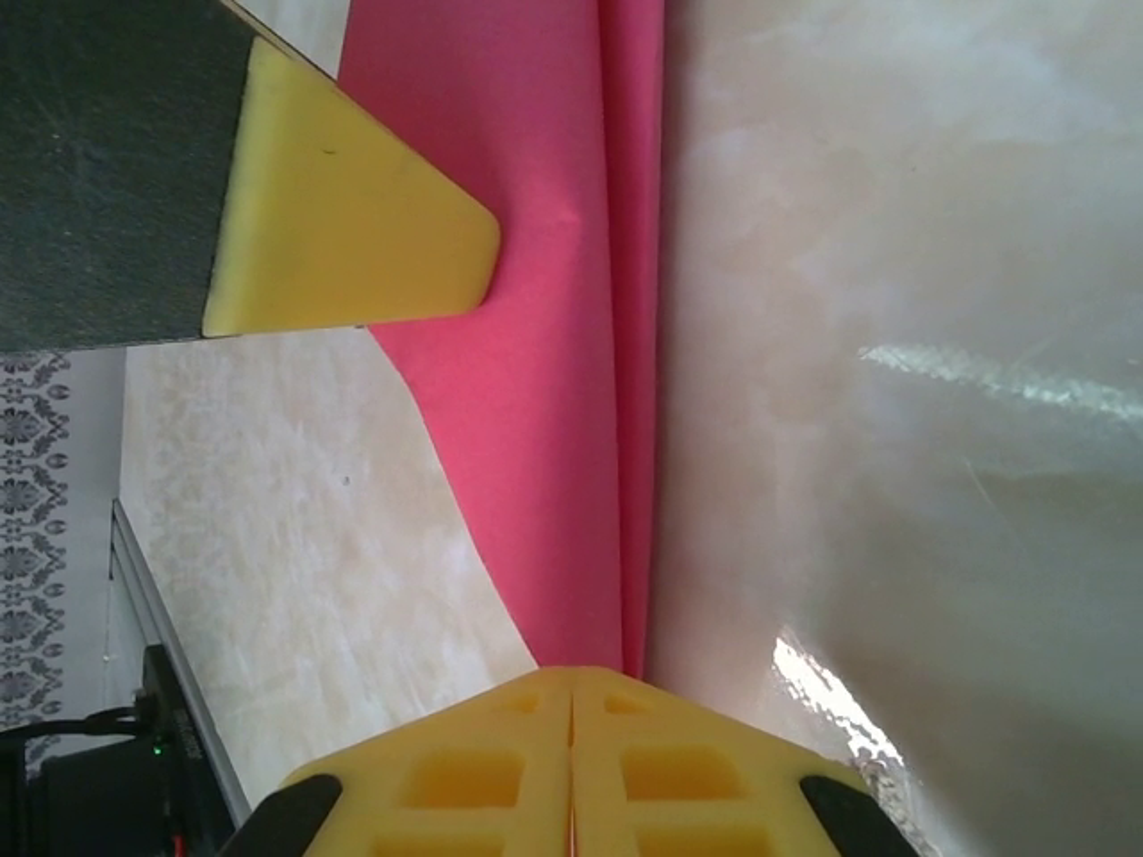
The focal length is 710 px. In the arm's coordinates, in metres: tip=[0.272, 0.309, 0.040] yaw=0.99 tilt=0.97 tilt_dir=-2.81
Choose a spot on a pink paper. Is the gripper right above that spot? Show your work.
Pink paper: at (529, 99)
Spot straight below the gripper: (712, 665)
Error right in the picture ≈ -0.014 m
Error up in the picture ≈ 0.091 m
Picture right, in the arm's axes = (cos(yaw), sin(yaw)) = (cos(0.99), sin(0.99)) = (0.549, 0.836)
Picture up, in the arm's axes = (-sin(yaw), cos(yaw)) = (-0.836, 0.549)
Move = error right × picture right + error up × picture up = -0.014 × (0.549, 0.836) + 0.091 × (-0.836, 0.549) = (-0.084, 0.038) m
Goal = tip + move = (0.272, 0.309) + (-0.084, 0.038) = (0.188, 0.347) m
Distance to move = √((-0.084)² + 0.038²) = 0.092 m
Lined up (within 0.02 m)? 0.092 ≥ 0.02, so no
